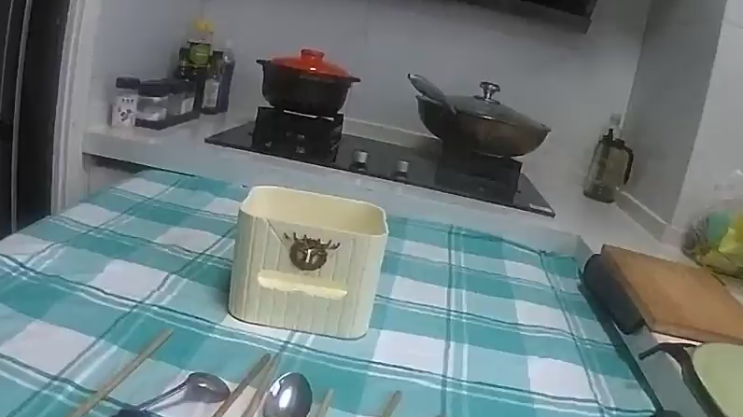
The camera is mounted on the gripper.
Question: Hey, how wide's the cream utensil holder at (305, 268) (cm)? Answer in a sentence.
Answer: The estimated width of the cream utensil holder at (305, 268) is 15.5 centimetres.

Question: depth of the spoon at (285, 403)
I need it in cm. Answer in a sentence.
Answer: The spoon at (285, 403) sits 46.7 centimetres from the camera.

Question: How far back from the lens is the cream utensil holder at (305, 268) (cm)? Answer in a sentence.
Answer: From the viewpoint of this photo, the cream utensil holder at (305, 268) is 59.3 centimetres away.

